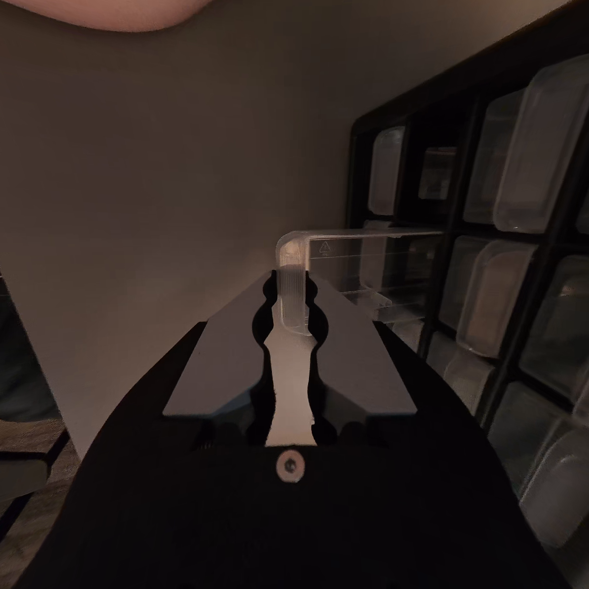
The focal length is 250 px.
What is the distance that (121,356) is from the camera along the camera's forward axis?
0.222 m

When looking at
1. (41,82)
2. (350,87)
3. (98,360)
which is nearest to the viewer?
(41,82)

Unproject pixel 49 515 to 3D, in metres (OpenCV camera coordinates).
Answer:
(-1.083, 0.979, 1.093)

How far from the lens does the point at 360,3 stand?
17.6 centimetres

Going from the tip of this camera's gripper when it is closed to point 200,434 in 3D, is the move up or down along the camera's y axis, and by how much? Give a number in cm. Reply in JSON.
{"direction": "down", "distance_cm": 4.7}

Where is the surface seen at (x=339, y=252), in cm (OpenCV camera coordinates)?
(3.2, -3.0, 17.7)

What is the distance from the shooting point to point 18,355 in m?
0.300

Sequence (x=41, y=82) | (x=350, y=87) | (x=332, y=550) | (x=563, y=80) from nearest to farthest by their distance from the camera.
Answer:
(x=332, y=550), (x=563, y=80), (x=41, y=82), (x=350, y=87)

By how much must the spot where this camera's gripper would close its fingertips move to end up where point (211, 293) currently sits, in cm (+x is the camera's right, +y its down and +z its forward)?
(-7.3, 1.2, 7.0)

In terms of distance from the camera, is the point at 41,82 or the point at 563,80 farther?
the point at 41,82

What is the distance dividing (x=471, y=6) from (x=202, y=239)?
28.3cm

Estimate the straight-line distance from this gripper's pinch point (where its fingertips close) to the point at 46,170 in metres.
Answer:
0.176

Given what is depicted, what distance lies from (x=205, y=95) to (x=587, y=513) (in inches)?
11.24

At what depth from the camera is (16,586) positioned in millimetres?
40

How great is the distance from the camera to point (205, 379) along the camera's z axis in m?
0.073

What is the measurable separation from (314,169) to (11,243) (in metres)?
0.228

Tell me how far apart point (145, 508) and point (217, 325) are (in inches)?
2.18

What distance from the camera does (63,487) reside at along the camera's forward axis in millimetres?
1060

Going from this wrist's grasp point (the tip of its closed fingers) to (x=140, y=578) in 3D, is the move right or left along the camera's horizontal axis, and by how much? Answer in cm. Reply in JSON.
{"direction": "left", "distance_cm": 2.2}

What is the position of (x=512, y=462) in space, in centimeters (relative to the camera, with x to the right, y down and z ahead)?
(10.2, 7.9, 11.6)

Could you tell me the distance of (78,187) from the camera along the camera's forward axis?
17.1 centimetres

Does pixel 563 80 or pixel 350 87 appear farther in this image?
pixel 350 87

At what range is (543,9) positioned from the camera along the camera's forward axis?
21.1 centimetres

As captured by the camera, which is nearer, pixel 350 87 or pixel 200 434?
pixel 200 434

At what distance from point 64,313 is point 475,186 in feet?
0.952

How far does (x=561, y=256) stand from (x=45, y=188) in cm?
28.3

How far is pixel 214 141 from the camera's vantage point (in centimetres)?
18.3
